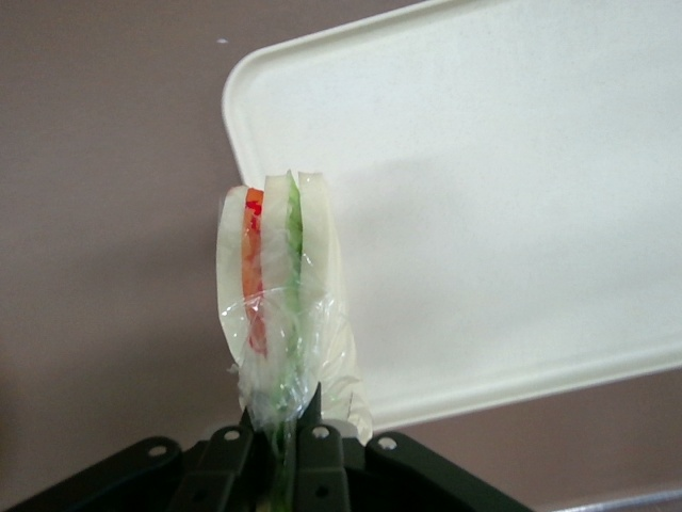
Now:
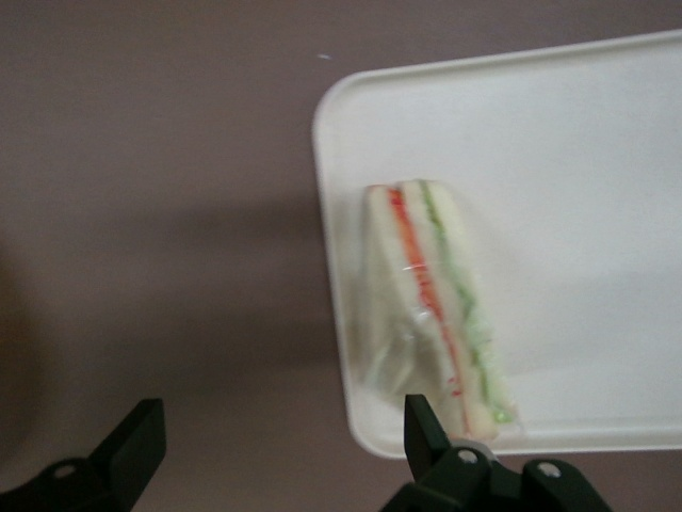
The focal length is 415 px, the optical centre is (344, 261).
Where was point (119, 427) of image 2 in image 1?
on the gripper
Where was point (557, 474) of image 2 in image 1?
on the gripper
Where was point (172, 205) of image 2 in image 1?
[99, 212]
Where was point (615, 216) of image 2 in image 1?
[533, 155]
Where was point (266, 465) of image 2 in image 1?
hidden
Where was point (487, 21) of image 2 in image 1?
out of view
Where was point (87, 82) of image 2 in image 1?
out of view
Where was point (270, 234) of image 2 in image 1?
[202, 226]
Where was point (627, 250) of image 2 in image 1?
[551, 187]
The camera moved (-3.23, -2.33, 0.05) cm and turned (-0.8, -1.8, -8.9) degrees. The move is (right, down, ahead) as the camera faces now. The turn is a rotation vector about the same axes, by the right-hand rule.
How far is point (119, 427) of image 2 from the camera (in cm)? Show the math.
Match in image 1: it moves with the camera, so can't triangulate
Estimated depth ~ 12.2 cm
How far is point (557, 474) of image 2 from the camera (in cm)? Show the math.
Match in image 1: it moves with the camera, so can't triangulate
Estimated depth ~ 9.6 cm
